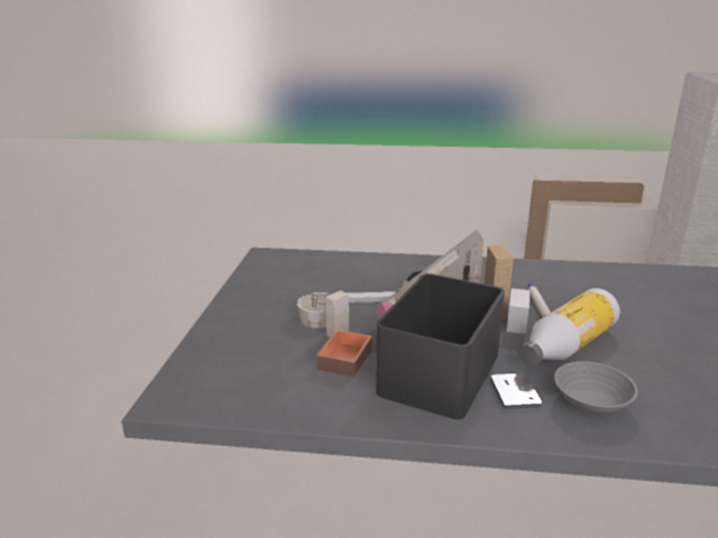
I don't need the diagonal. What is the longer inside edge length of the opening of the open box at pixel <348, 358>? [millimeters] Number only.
66

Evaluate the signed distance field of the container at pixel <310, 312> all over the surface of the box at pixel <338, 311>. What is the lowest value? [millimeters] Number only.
18

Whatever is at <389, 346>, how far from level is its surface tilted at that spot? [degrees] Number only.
90

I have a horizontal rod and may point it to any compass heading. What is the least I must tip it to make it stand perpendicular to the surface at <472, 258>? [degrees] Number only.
1

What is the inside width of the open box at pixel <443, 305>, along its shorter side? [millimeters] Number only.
112

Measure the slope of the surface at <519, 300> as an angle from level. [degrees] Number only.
1

